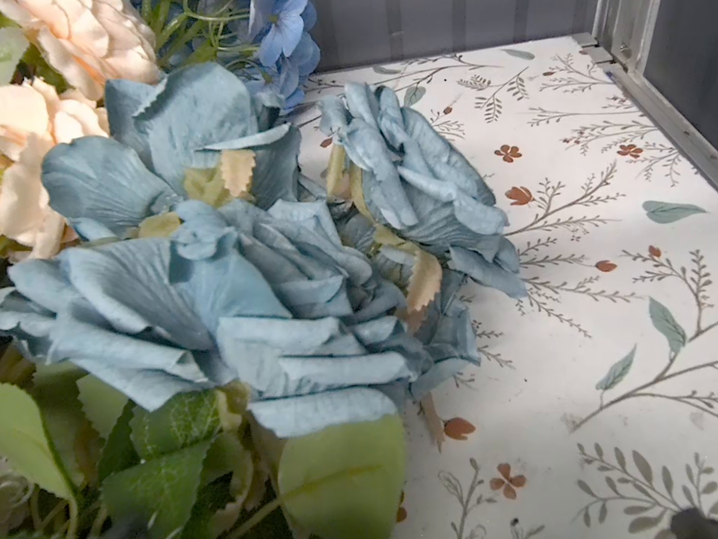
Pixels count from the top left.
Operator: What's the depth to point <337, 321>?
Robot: 12.3 centimeters.
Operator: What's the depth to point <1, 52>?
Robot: 20.1 centimeters.
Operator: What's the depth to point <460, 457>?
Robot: 20.5 centimeters.
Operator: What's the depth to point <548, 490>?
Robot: 19.1 centimeters.
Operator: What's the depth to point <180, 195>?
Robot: 18.0 centimeters.
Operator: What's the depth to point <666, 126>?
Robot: 32.3 centimeters.
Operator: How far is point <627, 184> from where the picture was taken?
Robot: 29.2 centimeters.
